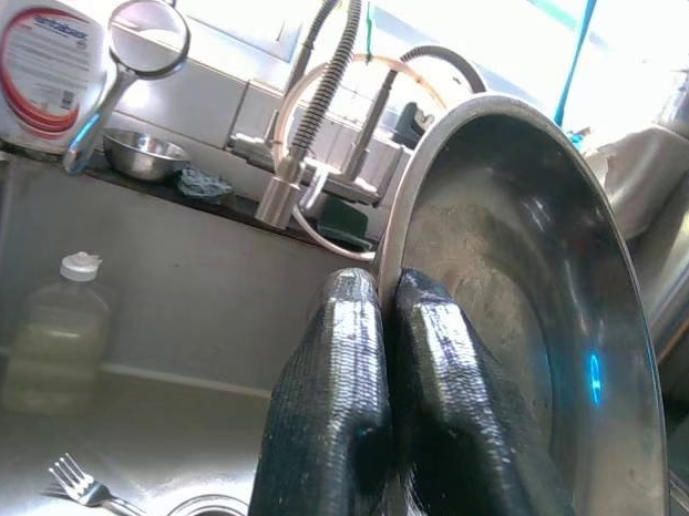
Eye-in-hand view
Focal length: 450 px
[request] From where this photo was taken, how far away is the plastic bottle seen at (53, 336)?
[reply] 409 mm
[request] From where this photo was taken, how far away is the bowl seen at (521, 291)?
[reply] 189 mm
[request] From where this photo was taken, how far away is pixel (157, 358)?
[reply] 527 mm
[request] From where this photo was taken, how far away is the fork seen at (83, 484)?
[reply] 389 mm
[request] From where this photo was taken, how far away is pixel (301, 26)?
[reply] 550 mm
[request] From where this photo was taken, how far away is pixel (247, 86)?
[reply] 482 mm
